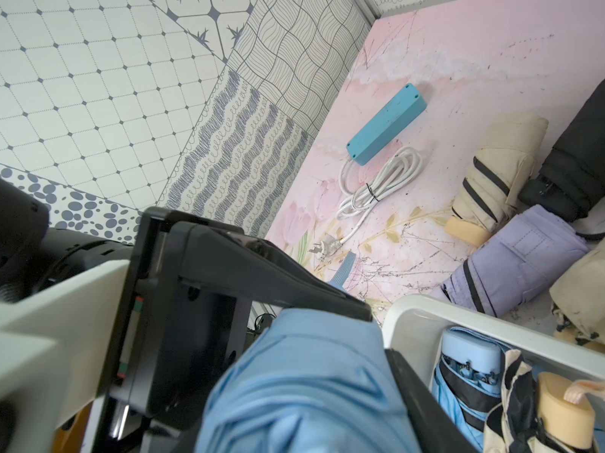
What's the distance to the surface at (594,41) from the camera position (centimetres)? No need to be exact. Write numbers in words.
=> Twenty-nine centimetres
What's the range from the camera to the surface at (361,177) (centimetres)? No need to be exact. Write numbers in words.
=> Fifty-one centimetres
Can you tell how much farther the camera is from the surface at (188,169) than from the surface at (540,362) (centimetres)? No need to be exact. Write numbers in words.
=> Forty centimetres
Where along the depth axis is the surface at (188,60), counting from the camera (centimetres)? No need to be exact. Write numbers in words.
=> Fifty-three centimetres
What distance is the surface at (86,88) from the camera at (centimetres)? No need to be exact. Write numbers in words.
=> Forty-seven centimetres
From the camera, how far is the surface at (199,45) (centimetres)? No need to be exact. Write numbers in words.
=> Fifty-three centimetres
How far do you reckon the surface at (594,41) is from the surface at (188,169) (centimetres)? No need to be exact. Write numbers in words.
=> Seventy centimetres
